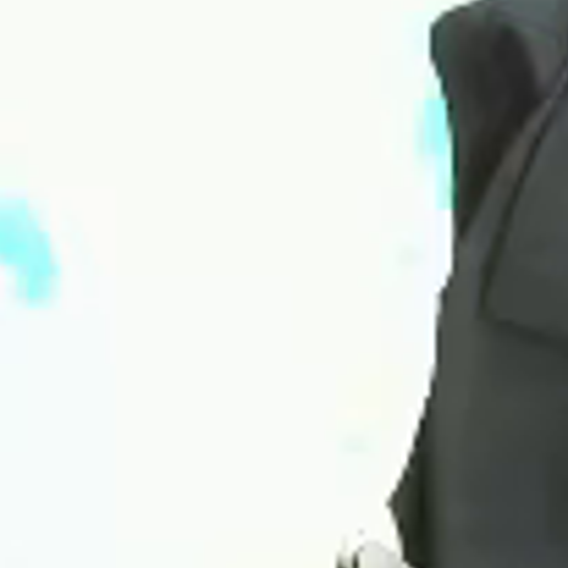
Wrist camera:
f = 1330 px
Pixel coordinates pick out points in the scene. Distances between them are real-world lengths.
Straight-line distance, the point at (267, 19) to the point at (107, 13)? 0.045 m.
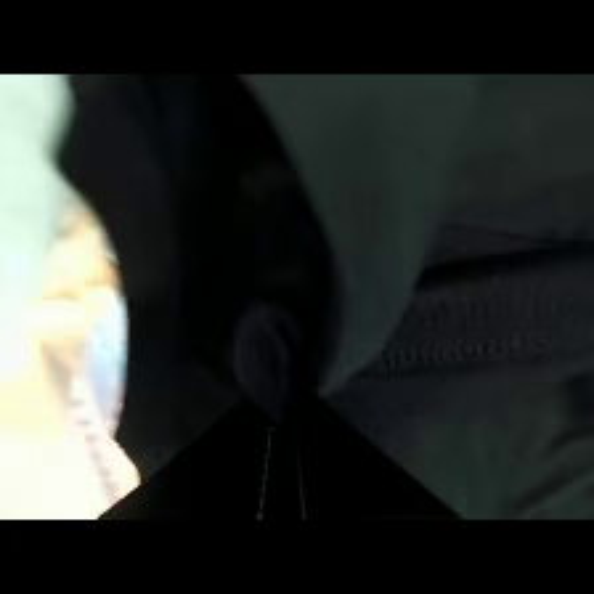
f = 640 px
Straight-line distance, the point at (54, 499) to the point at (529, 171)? 0.225 m.
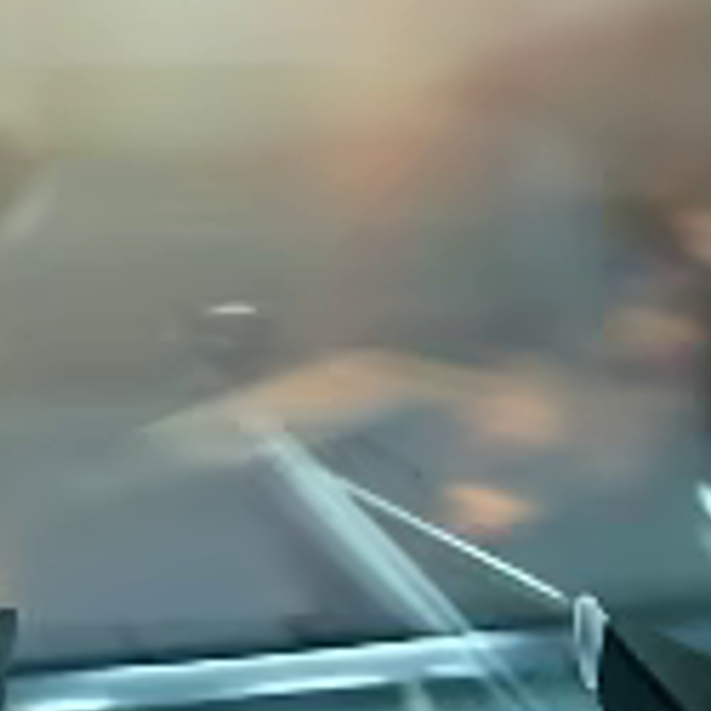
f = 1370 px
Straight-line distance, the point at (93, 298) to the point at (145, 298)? 0.013 m.
